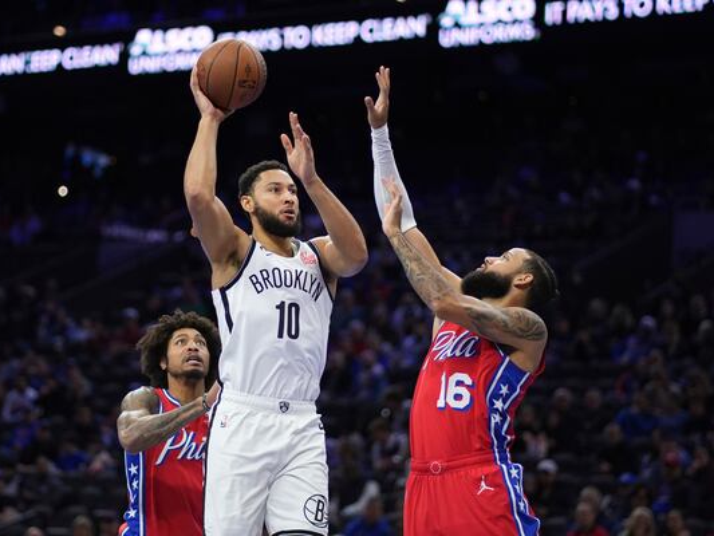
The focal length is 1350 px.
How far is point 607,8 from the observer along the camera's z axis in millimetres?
17791

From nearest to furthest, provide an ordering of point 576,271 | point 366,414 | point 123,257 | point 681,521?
point 681,521, point 366,414, point 576,271, point 123,257

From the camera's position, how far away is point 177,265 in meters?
25.1

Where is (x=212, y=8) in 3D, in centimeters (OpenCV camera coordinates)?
(-255, -458, 2386)

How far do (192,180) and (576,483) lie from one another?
761cm

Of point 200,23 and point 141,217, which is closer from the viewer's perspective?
point 200,23

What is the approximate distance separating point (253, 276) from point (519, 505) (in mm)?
1652

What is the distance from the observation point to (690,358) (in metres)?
15.6

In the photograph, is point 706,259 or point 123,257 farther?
point 123,257

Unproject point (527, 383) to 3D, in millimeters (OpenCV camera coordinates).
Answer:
(836, 570, 6655)

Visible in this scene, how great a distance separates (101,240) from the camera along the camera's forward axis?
87.9 feet

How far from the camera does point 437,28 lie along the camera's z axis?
19.0 meters

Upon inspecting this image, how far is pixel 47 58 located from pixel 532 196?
8506 millimetres

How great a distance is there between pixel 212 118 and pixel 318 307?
3.34 feet

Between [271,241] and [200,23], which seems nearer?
[271,241]

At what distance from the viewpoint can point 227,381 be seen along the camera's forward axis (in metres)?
6.30

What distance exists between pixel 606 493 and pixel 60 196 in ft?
62.4

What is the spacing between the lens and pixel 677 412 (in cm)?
1396

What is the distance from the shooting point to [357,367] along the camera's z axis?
56.6ft

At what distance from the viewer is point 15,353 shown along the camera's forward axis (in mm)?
21975

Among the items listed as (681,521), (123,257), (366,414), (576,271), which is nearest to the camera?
(681,521)

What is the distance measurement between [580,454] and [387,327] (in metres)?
4.90

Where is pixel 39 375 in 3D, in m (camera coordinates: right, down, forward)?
(-4.66, 1.58, 19.84)
